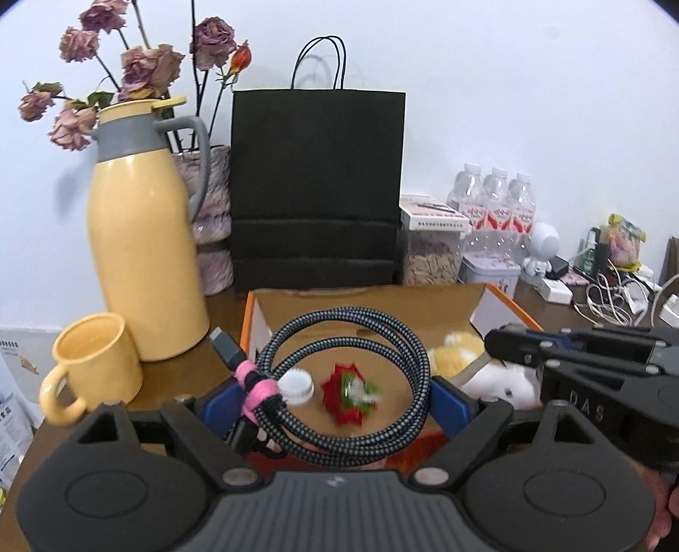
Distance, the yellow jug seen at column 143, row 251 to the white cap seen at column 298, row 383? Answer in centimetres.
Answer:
about 22.1 centimetres
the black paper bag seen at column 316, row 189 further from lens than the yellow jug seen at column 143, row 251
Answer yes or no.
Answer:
yes
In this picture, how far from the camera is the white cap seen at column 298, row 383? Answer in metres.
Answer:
about 0.317 metres
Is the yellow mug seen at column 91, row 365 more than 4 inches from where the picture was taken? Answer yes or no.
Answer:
yes
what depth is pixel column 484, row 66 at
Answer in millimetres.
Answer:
about 490 millimetres
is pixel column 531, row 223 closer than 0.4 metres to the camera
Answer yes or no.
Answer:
no
